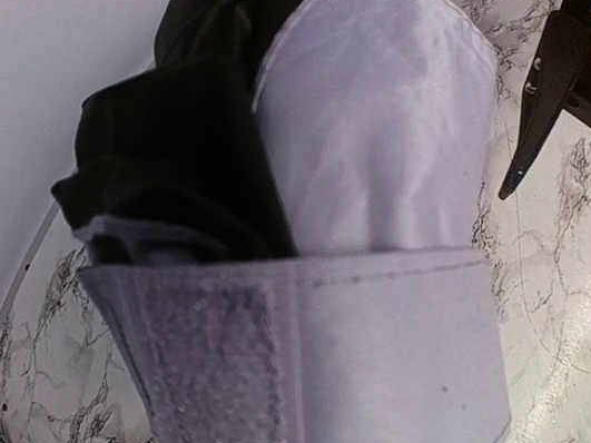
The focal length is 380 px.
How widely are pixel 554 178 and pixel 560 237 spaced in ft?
0.18

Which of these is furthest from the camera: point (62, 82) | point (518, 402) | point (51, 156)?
point (51, 156)

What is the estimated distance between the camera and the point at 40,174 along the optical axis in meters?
0.41

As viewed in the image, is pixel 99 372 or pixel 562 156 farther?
pixel 99 372

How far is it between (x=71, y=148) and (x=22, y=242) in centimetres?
14.3

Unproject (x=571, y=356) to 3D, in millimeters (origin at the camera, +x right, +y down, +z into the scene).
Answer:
(228, 111, 239)

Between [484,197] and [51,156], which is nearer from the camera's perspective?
[484,197]

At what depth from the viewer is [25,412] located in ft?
1.12

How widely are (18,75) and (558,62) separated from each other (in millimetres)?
475

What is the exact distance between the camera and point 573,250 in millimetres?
264

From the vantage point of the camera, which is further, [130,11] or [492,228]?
[130,11]

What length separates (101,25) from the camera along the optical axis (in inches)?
15.05

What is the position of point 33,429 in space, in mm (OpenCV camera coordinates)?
(-321, 248, 332)

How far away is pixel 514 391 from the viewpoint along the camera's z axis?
24.4 cm

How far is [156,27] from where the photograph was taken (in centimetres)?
45.1

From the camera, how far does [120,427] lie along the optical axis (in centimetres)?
31.1

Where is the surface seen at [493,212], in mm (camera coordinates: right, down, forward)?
(171, -9, 293)

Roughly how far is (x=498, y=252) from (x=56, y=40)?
0.51 meters

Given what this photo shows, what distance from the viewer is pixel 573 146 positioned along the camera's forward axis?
290 mm

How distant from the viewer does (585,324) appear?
0.797ft

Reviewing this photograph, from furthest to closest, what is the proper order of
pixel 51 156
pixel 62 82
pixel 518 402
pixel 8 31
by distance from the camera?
pixel 51 156
pixel 62 82
pixel 8 31
pixel 518 402

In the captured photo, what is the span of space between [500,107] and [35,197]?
1.824 feet

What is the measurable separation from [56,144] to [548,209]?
0.55 meters
